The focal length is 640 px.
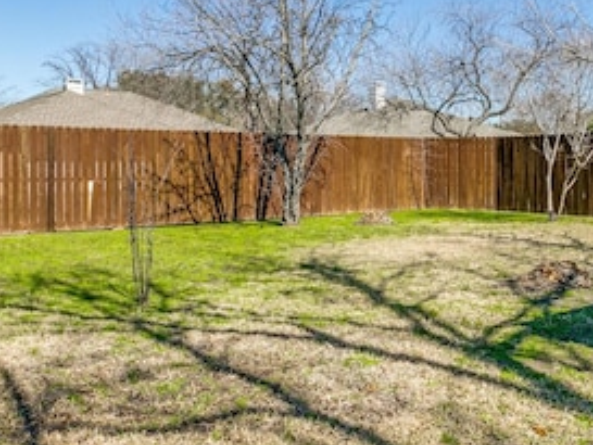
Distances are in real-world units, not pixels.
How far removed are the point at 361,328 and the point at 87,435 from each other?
1.99 m

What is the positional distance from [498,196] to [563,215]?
79.3 inches

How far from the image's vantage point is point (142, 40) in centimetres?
1167

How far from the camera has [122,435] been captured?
270cm

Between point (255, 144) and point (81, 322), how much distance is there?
7770mm

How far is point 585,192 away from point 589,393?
33.5ft

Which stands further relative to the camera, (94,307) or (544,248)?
(544,248)

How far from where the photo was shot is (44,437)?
2.70m

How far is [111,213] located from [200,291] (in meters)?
5.94

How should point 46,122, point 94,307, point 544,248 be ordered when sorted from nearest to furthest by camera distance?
point 94,307 → point 544,248 → point 46,122

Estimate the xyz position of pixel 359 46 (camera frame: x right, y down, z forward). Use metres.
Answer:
(1.10, -3.06, 10.86)

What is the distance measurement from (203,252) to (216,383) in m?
4.64

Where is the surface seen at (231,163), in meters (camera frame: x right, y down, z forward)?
(-1.18, -1.12, 11.91)

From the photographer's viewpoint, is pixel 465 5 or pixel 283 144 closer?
pixel 283 144

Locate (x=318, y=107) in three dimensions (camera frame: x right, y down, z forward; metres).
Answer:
(0.40, -2.06, 11.21)

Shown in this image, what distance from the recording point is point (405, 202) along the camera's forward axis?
14.4m

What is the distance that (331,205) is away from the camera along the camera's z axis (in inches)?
520

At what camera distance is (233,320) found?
4.52 m

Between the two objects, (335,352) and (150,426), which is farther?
(335,352)

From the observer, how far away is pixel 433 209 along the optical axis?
47.0 ft

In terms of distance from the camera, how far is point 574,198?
12.5 meters

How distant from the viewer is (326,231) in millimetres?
10089

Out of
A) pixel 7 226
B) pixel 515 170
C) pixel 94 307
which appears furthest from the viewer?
pixel 515 170
